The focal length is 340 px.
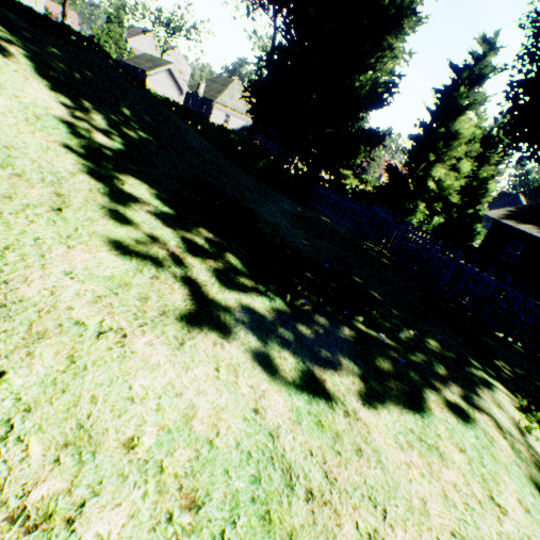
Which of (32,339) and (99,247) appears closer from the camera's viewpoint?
(32,339)

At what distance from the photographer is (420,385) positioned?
2.91 m

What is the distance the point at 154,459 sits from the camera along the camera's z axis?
53.8 inches

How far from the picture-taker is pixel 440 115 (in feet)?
92.7

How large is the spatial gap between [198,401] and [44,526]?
72 centimetres

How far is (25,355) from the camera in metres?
1.51

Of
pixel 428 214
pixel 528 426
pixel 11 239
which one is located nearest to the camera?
pixel 11 239

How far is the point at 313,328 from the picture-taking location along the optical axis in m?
3.03

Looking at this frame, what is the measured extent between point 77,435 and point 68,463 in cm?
11

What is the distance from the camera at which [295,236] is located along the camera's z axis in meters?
5.60

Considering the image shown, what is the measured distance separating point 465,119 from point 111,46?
73.1 meters

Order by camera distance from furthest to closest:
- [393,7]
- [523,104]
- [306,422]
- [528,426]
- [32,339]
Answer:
1. [393,7]
2. [523,104]
3. [528,426]
4. [306,422]
5. [32,339]

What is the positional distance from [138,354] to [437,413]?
2.29 m

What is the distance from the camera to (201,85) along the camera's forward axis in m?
54.3

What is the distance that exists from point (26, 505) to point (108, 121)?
4898 mm

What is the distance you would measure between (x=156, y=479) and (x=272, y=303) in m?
1.86

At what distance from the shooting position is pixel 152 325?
1999 mm

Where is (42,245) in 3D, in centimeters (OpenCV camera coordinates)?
(-139, -15, 222)

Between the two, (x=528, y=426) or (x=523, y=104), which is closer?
(x=528, y=426)

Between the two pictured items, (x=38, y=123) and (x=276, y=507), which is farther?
(x=38, y=123)

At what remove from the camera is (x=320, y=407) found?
215 centimetres

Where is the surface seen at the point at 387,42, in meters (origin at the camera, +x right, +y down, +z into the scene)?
(8.81, -16.93, 24.88)

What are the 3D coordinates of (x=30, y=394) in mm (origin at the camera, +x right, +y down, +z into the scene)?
(-911, 480, 1381)
